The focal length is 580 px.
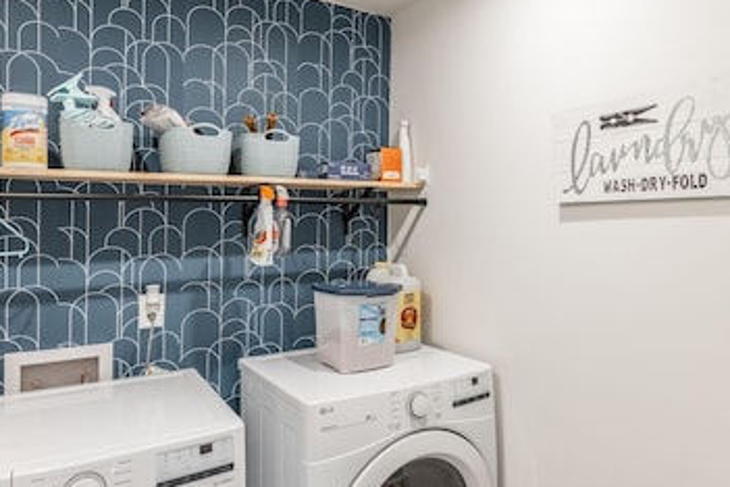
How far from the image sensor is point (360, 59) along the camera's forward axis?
262 cm

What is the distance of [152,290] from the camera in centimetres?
220

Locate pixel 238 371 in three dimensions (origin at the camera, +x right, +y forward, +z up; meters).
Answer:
(-0.47, 2.36, -0.49)

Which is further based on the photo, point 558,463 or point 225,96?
point 225,96

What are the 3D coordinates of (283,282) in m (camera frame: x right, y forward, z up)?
(-0.31, 2.46, -0.15)

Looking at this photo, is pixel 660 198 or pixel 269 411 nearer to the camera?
pixel 660 198

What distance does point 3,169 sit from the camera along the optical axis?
176 cm

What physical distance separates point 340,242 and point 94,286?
924mm

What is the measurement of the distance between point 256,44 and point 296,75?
194mm

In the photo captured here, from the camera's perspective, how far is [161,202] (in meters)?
2.25

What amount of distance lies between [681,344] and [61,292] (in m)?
1.93

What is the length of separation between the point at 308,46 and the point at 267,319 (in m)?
1.15

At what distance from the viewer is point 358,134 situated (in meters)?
2.62

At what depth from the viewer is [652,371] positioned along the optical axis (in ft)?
4.77

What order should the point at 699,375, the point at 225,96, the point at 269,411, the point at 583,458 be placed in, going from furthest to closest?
1. the point at 225,96
2. the point at 269,411
3. the point at 583,458
4. the point at 699,375

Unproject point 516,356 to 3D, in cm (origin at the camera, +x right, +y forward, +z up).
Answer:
(51, 190, -38)

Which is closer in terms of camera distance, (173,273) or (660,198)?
(660,198)

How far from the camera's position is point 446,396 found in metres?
1.85

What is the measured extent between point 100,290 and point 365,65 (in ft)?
4.58

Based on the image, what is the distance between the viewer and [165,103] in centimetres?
225

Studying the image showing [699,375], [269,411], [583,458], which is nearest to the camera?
[699,375]

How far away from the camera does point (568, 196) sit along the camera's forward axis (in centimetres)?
166

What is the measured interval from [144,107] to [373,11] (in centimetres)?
107
